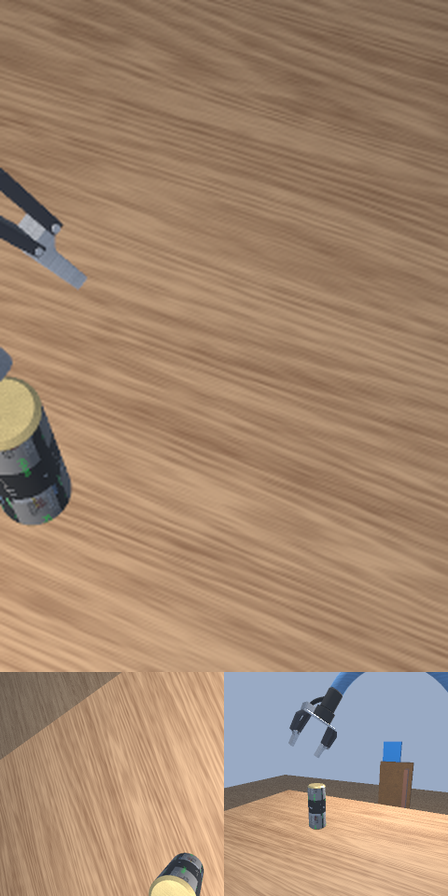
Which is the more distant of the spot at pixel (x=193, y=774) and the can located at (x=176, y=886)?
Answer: The spot at pixel (x=193, y=774).
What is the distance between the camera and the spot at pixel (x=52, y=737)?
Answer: 0.490 metres.
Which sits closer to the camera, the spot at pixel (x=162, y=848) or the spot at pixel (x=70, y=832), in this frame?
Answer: The spot at pixel (x=162, y=848).
